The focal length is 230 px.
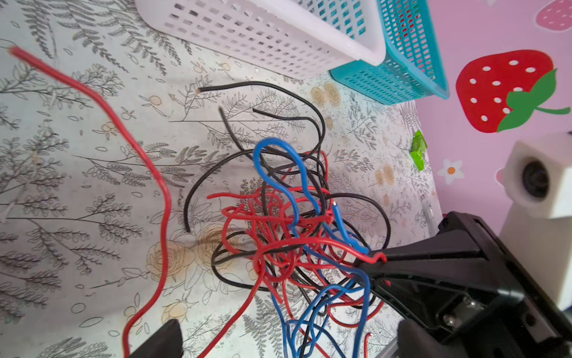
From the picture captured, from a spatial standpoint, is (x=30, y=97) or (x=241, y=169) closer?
(x=30, y=97)

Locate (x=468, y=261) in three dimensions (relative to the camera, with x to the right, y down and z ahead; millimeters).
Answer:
(111, 47, 136)

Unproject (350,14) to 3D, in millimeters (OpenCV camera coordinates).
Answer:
(77, -182, 290)

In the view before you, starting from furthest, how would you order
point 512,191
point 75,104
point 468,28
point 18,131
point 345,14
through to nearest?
point 468,28 → point 345,14 → point 75,104 → point 18,131 → point 512,191

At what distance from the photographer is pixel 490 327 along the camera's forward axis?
128mm

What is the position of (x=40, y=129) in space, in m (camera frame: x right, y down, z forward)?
(-0.153, -0.029, 0.153)

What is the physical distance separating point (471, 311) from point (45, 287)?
0.250 meters

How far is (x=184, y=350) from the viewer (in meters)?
0.168

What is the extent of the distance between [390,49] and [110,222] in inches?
12.78

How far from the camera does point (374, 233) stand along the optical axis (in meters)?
0.359

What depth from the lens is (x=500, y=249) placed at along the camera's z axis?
14.8 centimetres

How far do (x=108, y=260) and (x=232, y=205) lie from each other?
97 millimetres

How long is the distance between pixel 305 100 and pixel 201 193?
186mm

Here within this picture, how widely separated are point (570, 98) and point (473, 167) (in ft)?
0.624

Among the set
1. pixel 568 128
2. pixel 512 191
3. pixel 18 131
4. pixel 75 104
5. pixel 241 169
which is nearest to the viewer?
pixel 512 191

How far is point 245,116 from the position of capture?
0.835 feet

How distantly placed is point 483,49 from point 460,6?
0.404 ft

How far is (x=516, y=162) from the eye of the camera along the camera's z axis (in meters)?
0.120

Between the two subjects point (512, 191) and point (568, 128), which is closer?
point (512, 191)

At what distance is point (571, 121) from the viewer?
0.450 meters

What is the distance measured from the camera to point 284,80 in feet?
1.011

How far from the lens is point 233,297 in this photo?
0.200 metres
